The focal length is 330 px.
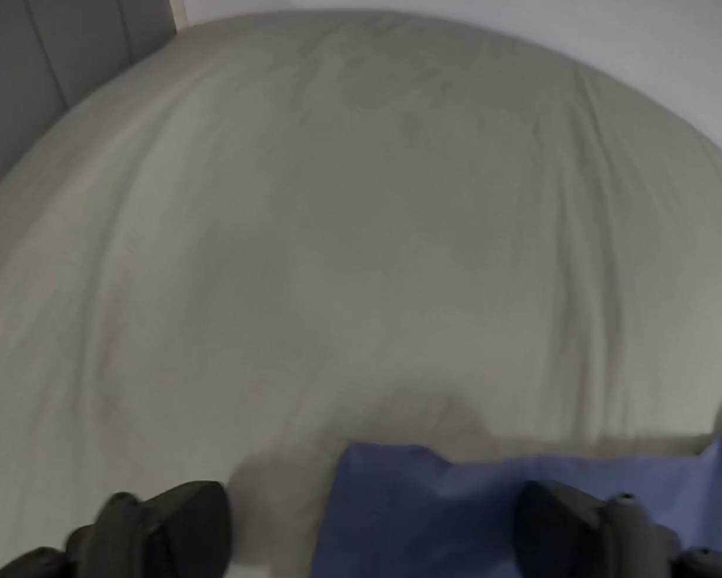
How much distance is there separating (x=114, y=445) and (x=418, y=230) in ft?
0.524

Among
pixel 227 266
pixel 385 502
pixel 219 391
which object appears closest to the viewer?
pixel 385 502

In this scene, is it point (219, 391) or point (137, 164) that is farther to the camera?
point (137, 164)

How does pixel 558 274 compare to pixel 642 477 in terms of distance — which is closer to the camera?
pixel 642 477

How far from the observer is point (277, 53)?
30.4 centimetres

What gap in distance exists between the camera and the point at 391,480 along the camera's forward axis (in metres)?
0.093

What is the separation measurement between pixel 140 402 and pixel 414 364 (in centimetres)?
10.6

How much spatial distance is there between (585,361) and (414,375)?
0.257ft

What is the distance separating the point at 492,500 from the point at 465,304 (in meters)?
0.077

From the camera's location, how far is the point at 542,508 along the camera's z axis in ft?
0.240

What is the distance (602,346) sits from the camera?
0.125 meters

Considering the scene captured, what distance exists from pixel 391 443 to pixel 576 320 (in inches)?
3.99

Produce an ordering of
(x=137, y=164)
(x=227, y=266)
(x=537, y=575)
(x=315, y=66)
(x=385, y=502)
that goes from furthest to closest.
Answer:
(x=315, y=66) > (x=137, y=164) > (x=227, y=266) > (x=385, y=502) > (x=537, y=575)

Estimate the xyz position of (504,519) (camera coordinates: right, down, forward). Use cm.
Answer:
(4.8, 7.6, 8.6)

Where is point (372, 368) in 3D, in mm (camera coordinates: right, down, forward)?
(4, 28, 117)

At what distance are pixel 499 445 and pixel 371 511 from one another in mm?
50

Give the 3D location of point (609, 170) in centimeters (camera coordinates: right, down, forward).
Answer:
(19.5, -10.3, 21.1)

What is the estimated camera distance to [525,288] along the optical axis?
140 mm

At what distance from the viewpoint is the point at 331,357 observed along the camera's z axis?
0.389 ft

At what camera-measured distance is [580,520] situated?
55 millimetres

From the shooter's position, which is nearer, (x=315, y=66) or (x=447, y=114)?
(x=447, y=114)

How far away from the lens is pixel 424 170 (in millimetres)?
182

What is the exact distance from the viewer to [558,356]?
0.399ft
